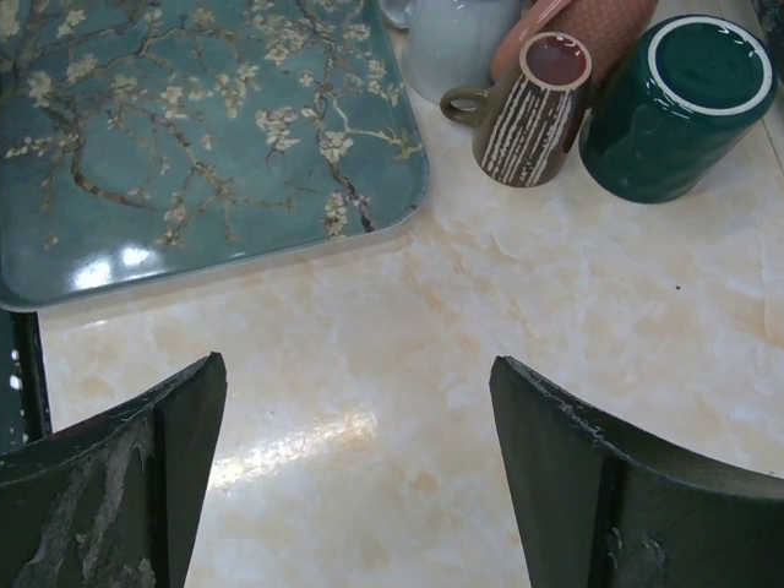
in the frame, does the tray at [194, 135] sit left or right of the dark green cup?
Left.
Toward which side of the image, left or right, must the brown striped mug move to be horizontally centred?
Left.
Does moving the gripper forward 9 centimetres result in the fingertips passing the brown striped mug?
No.
